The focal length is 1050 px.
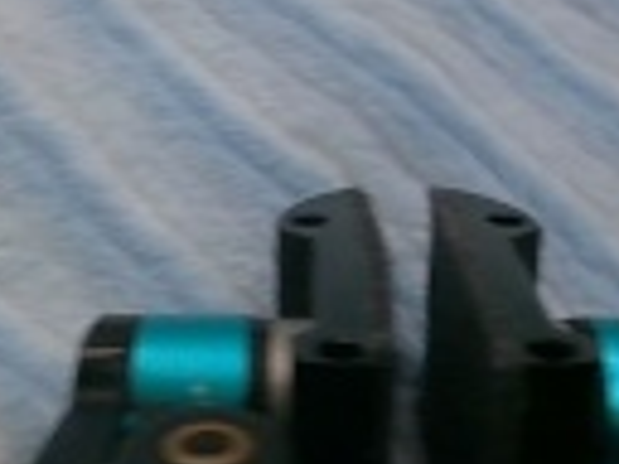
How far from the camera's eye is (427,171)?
0.131 metres

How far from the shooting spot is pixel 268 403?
8.0 centimetres

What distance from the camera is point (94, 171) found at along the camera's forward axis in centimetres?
12.8

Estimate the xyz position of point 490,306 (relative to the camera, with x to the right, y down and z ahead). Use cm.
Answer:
(1.4, 0.6, 8.3)

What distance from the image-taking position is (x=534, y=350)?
7.9cm

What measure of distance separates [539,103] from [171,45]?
4.9 cm

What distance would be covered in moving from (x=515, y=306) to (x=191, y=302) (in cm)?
3.6

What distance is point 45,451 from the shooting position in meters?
0.076

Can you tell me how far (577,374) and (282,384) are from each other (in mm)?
22

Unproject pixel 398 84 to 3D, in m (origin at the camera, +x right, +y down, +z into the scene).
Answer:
(0.012, -0.019, 0.138)

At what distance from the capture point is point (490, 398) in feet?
0.260

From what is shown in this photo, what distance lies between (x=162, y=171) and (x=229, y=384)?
5.3 centimetres

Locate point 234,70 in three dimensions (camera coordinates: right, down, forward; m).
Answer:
(-0.010, -0.021, 0.138)

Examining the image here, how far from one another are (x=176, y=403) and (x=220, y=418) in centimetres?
1.0

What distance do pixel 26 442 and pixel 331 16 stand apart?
0.229ft

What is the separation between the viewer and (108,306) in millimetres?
118

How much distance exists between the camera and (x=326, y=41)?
14.1 cm

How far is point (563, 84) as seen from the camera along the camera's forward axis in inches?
5.48
